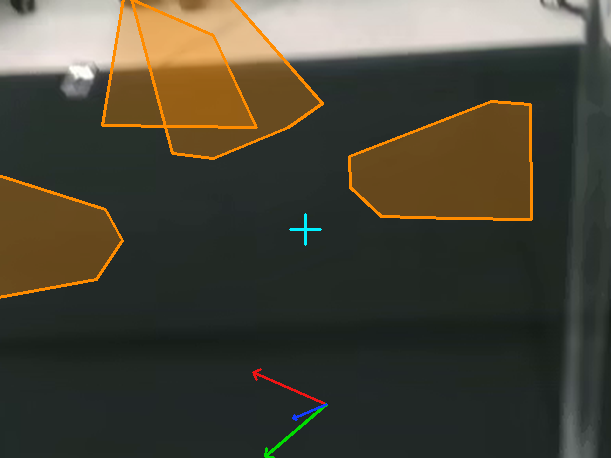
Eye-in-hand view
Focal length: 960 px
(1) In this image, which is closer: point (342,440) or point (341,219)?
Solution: Point (342,440)
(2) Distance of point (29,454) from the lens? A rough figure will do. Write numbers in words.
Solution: Fifty-three centimetres
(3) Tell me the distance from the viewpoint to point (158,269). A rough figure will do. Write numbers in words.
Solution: Sixty-four centimetres
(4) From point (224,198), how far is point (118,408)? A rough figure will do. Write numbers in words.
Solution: Twenty centimetres
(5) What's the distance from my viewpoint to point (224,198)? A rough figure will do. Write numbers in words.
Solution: Sixty-nine centimetres
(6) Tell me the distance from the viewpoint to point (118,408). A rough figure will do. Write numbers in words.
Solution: Fifty-four centimetres
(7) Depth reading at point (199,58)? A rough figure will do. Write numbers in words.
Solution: Two hundred thirty-nine centimetres
